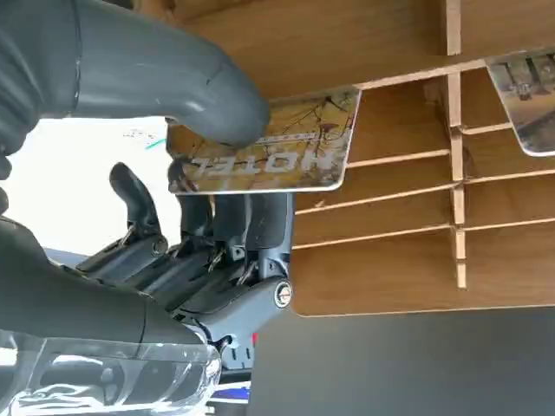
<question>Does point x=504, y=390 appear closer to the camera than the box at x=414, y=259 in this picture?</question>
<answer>No</answer>
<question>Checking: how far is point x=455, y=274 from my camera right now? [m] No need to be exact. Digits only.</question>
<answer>0.21</answer>
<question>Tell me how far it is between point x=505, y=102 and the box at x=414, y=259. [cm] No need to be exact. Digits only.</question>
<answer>13</answer>
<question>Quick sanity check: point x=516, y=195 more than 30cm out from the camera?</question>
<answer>No</answer>
